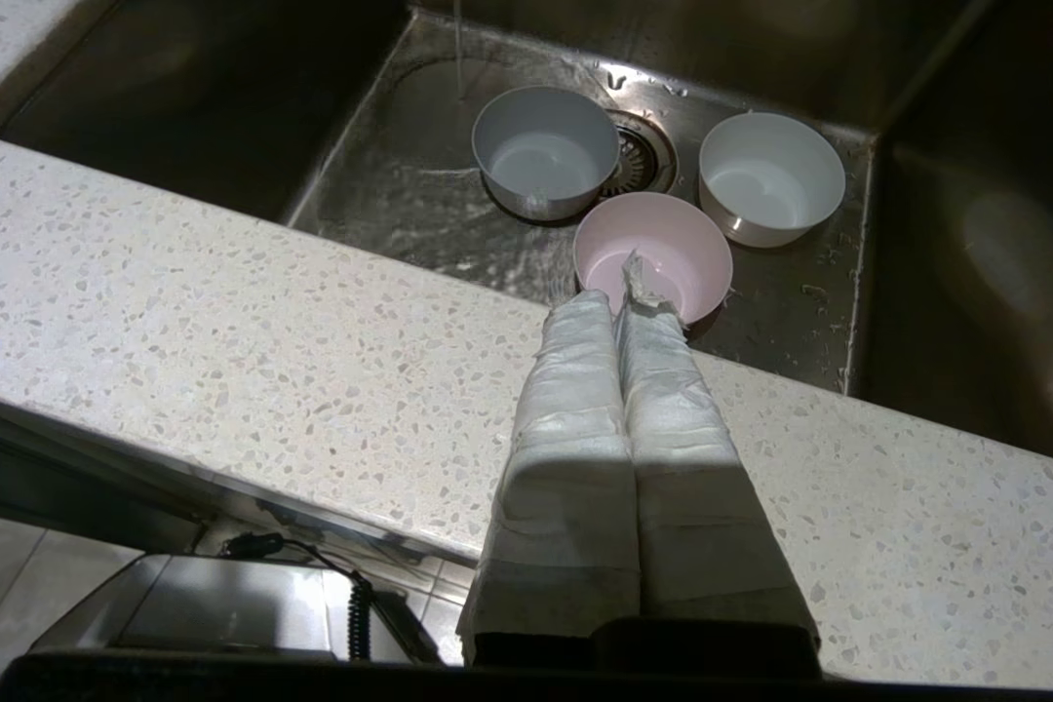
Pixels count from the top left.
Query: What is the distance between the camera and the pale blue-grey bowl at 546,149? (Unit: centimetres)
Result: Depth: 57.0cm.
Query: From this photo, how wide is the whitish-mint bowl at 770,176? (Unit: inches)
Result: I'd put it at 4.8in.
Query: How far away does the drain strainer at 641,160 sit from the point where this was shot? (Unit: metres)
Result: Somewhere near 0.581m.
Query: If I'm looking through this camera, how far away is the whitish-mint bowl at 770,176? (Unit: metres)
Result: Roughly 0.568m from the viewpoint.
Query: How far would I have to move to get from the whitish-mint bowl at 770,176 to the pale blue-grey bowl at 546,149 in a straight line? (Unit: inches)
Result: Roughly 8.1in in a straight line.
